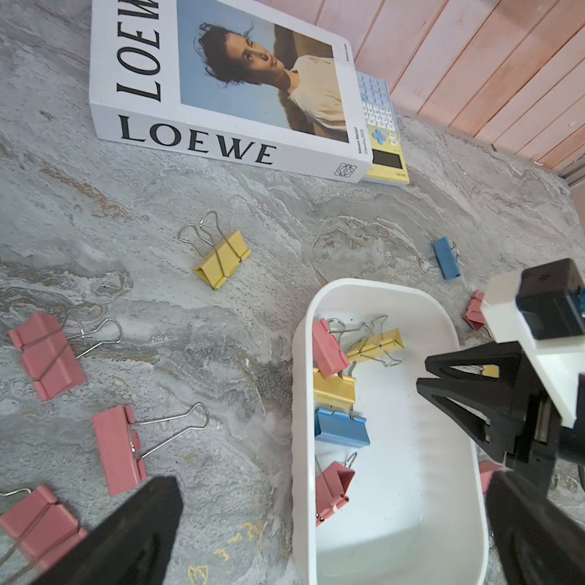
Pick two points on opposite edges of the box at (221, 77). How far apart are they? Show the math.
Real span ≈ 26.0 cm
Edges: (91, 56), (360, 100)
Span in pixels = √((360 − 91)² + (100 − 56)²) = 273 px
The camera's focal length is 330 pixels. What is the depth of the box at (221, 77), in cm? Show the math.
Distance from the camera = focal length × real span / span in pixels = 330 × 26.0 / 273 = 31.4 cm
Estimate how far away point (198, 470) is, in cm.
24.9
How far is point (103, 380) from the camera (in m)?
0.240
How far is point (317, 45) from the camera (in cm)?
38.4
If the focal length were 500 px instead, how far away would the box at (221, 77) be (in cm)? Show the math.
Distance from the camera = focal length × real span / span in pixels = 500 × 26.0 / 273 = 47.6 cm
